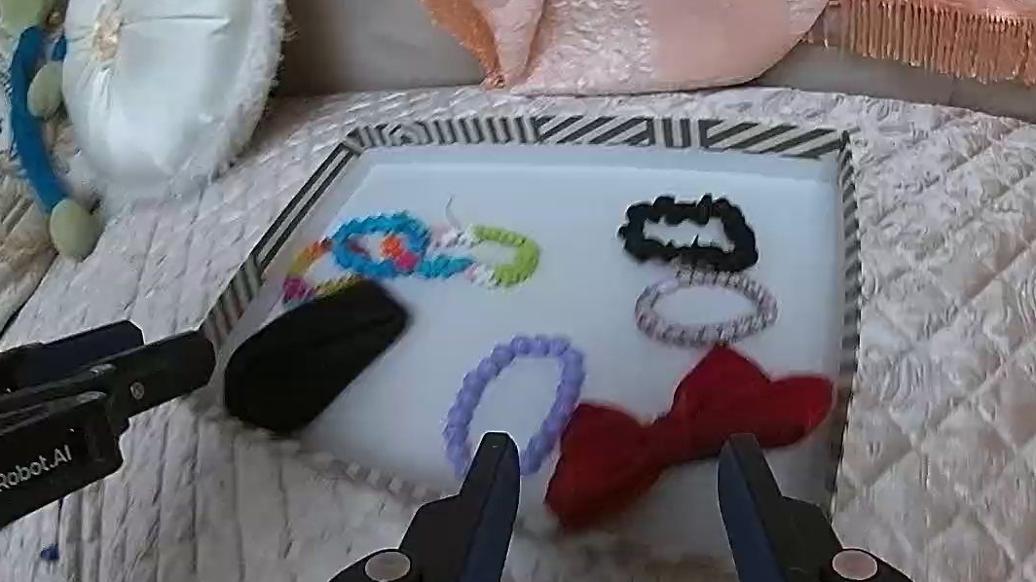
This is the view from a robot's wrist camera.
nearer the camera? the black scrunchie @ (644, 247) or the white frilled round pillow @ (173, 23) black scrunchie
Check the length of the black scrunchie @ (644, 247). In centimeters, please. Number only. 6.8
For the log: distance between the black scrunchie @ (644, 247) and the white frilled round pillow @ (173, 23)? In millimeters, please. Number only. 461
